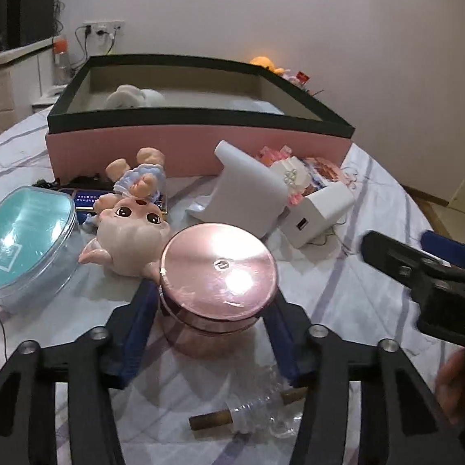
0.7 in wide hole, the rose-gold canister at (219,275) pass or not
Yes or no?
no
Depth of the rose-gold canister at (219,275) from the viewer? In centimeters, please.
About 9.1 cm from the camera.
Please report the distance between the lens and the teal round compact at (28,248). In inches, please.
Maybe 3.8 in.
